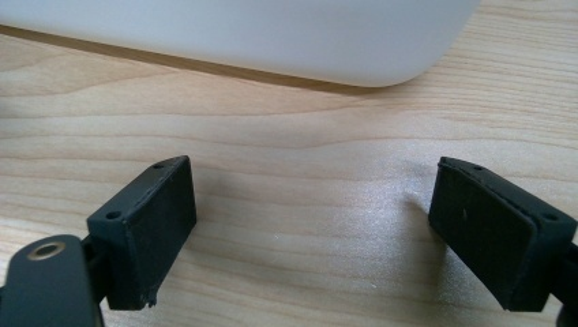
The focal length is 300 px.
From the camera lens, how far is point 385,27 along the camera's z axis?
0.296 feet

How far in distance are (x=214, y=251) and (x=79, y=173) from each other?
0.060m

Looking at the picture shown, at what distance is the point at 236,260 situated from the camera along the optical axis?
0.312 feet

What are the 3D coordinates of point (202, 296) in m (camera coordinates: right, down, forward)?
(-0.026, 0.041, 0.090)

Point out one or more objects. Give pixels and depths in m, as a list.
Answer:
- white rounded plastic tub (273, 34): 0.097 m

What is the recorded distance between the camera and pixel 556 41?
0.142 metres

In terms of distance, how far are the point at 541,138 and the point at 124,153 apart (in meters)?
0.164

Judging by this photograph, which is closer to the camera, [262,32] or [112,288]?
[112,288]

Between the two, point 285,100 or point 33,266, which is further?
point 285,100

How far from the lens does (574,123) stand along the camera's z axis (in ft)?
0.396

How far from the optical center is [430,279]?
93mm

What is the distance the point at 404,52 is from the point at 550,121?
76 mm

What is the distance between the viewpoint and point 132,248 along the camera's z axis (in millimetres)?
61

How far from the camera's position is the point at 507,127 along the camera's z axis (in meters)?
0.119

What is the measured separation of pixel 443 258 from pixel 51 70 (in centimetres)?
17.6

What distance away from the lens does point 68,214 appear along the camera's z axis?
101 millimetres

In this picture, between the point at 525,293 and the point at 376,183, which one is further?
the point at 376,183

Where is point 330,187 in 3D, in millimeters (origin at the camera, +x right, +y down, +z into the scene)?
(15, 9, 107)
